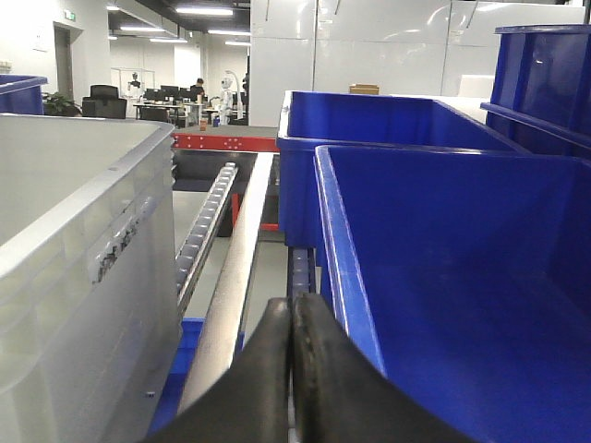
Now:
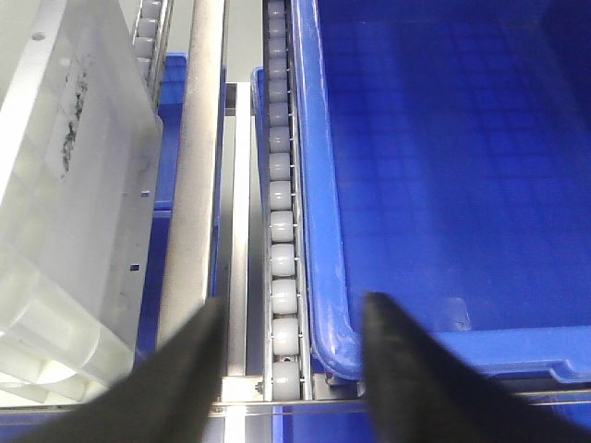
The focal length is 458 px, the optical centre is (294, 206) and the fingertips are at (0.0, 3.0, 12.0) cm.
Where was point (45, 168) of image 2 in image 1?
[83, 262]
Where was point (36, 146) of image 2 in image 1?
[84, 234]
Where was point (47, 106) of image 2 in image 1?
[102, 216]
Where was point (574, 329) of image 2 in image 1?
out of view
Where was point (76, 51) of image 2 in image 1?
[136, 200]
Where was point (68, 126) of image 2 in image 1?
[112, 248]
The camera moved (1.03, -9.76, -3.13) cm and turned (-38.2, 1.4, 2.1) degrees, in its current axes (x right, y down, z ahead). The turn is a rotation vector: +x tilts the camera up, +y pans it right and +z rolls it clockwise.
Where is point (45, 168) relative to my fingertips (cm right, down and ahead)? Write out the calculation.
In image 1: (83, 262)
Lens distortion: small
With the camera's turn undone = (83, 262) rotated by (38.2, -1.4, -2.1) degrees = (31, -63)
Disparity in y = -63 - 168 = -231 px
Pixels from centre = -63 - 206 = -269 px
Depth = (focal length * move down - pixels from centre * move ahead) / disparity = (458 * (-9.76) - (-269) * (-3.13)) / (-231) = (-4470.08 - 841.97) / (-231) = -5312.05 / (-231) = 23.0 cm
Right of the camera = (x - centre x) * depth / focal length = (45 - 294) * 23.0 / 458 = -12.5 cm
Down from the camera = (y - centre y) * depth / focal length = (168 - 206) * 23.0 / 458 = -1.9 cm
From the fingertips = (right, down, depth) - fingertips = (-12.5, -1.9, 23.0) - (0.0, 3.0, 12.0) = (-12.5, -4.9, 11.0) cm
Between the fingers? no
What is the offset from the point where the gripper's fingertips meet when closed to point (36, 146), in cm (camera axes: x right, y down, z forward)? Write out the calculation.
In image 1: (84, 234)
Lens distortion: small
With the camera's turn undone = (84, 234) rotated by (38.2, -1.4, -2.1) degrees = (19, -102)
Disparity in y = -102 - 146 = -248 px
Pixels from centre = -102 - 206 = -308 px
Depth = (focal length * move down - pixels from centre * move ahead) / disparity = (458 * (-9.76) - (-308) * (-3.13)) / (-248) = (-4470.08 - 964.04) / (-248) = -5434.12 / (-248) = 21.9 cm
Right of the camera = (x - centre x) * depth / focal length = (36 - 294) * 21.9 / 458 = -12.3 cm
Down from the camera = (y - centre y) * depth / focal length = (146 - 206) * 21.9 / 458 = -2.9 cm
From the fingertips = (right, down, depth) - fingertips = (-12.3, -2.9, 21.9) - (0.0, 3.0, 12.0) = (-12.3, -5.9, 9.9) cm
Between the fingers? no
